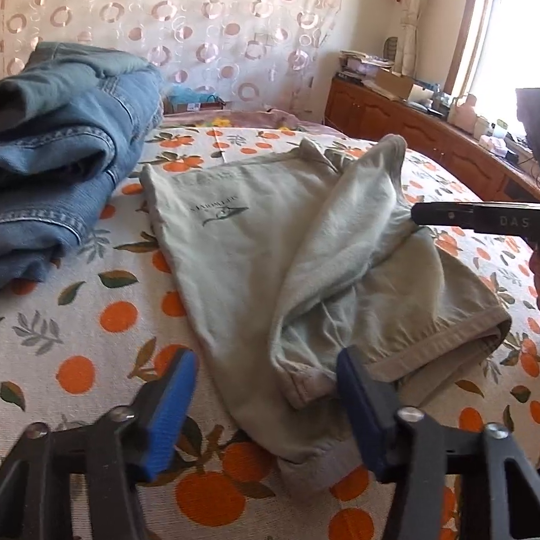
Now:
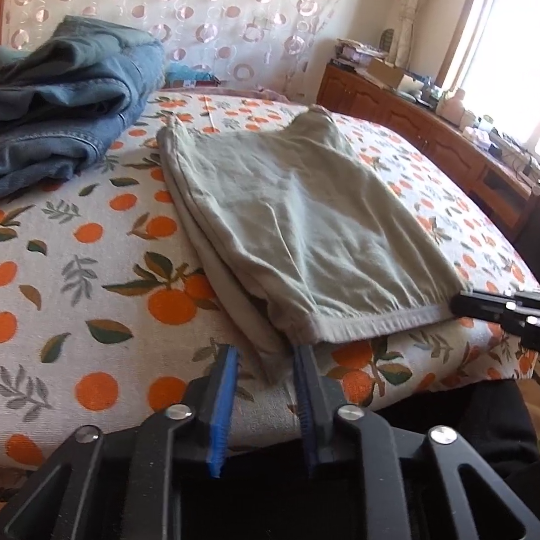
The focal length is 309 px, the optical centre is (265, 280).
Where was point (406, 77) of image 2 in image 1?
[415, 86]
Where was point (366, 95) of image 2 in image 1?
[376, 107]
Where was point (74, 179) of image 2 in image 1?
[51, 275]
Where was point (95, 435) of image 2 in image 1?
on the gripper
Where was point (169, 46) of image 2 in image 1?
[169, 68]
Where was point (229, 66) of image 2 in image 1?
[233, 86]
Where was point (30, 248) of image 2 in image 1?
[4, 394]
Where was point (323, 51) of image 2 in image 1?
[328, 65]
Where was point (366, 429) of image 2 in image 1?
on the gripper
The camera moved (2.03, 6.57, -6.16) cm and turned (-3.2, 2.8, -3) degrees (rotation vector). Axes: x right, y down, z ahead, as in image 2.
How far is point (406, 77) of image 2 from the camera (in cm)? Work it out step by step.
Same point in image 1: (415, 86)
Lens distortion: too large to triangulate
Depth ≈ 144.8 cm
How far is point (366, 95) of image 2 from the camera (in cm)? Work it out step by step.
Same point in image 1: (376, 107)
Lens distortion: too large to triangulate
Depth ≈ 167.6 cm
